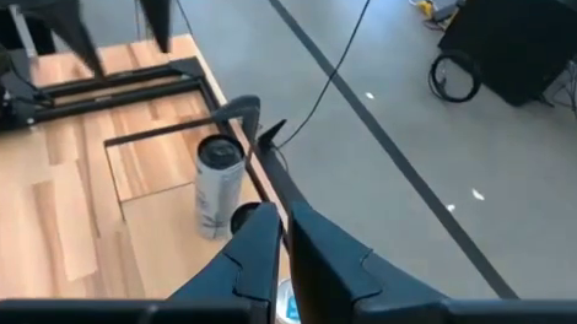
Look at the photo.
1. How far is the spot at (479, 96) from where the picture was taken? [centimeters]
237.0 centimeters or so.
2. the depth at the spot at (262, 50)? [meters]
Its depth is about 2.279 meters.
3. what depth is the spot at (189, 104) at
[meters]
It's 0.762 meters away.
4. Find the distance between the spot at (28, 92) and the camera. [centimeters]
Somewhere near 66.1 centimeters.
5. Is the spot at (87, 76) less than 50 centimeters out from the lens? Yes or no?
No.
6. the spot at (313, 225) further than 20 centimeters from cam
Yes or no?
No.
